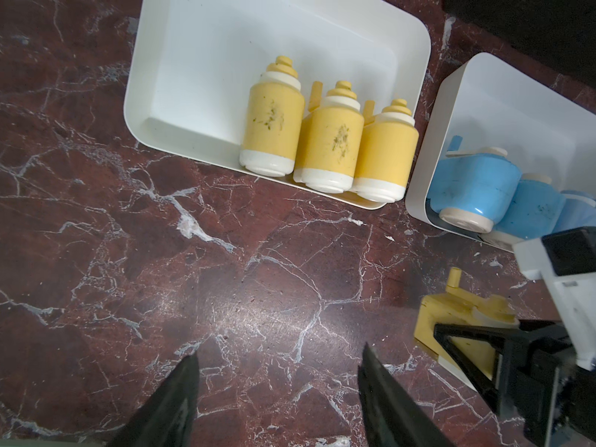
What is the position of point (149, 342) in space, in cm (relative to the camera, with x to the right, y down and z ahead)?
(-16.5, 12.4, 26.5)

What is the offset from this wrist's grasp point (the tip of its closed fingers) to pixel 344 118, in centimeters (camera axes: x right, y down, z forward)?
(4.4, -12.9, 11.0)

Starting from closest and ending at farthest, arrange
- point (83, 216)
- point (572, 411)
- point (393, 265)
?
point (572, 411)
point (83, 216)
point (393, 265)

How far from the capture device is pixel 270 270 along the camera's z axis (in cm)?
29.5

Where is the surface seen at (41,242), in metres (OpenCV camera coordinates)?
(-0.252, 0.018, 0.225)

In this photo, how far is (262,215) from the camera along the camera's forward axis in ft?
0.934

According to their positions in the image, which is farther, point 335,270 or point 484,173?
point 335,270

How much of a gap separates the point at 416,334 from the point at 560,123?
0.335m

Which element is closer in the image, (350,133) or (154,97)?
(350,133)

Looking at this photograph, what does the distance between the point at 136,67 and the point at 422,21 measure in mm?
323

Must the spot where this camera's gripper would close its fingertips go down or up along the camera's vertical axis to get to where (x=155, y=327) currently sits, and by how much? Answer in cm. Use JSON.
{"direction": "down", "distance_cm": 5.8}

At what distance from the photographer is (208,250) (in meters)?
0.272

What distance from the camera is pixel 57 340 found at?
23.9 cm

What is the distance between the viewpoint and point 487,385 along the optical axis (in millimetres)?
229

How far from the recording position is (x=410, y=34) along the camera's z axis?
277mm

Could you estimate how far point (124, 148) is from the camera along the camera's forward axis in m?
0.237

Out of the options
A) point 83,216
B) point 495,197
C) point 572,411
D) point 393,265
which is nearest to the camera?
point 572,411

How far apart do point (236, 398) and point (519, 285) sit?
440 mm

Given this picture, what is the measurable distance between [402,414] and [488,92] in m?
0.406

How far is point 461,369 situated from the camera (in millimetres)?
254

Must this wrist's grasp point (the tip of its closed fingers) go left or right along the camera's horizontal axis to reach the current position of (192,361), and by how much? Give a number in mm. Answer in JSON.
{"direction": "left", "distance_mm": 29}

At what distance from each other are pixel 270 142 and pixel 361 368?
0.499ft

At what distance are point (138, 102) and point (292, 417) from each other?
38.4 cm

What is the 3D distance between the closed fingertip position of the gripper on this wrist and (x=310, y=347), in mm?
249

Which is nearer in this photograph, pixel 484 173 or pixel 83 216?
pixel 83 216

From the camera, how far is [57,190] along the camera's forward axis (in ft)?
0.736

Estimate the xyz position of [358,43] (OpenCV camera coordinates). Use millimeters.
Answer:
(68, -191, 290)
